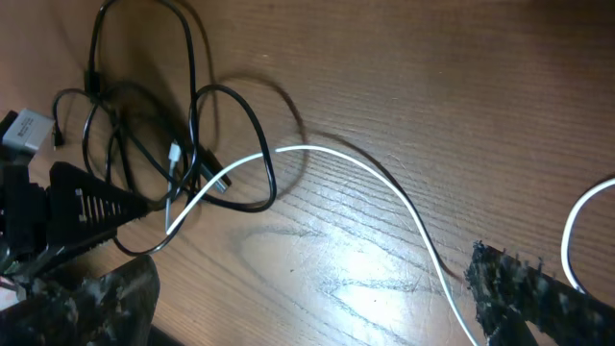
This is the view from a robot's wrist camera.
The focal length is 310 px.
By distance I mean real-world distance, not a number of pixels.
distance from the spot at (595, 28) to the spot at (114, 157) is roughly 408 mm
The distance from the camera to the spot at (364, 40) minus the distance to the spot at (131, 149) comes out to -120 mm.
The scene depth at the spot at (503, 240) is 196 mm.
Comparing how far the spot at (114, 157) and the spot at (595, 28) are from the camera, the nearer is the spot at (595, 28).
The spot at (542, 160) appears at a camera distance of 180 mm.
